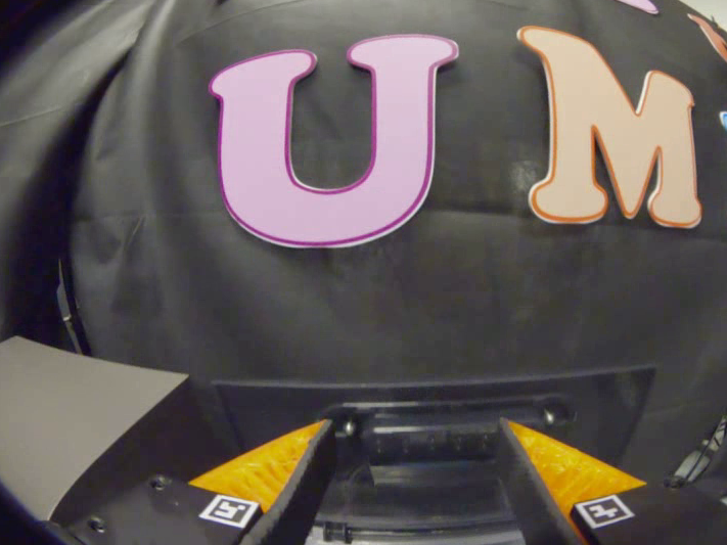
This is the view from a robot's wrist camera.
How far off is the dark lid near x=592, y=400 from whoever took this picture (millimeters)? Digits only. 186
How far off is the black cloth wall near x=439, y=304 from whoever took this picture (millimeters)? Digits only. 379
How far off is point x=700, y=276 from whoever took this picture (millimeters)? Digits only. 316
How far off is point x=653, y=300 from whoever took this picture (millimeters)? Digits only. 335
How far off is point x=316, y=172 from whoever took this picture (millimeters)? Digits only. 365
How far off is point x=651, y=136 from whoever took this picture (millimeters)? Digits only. 270
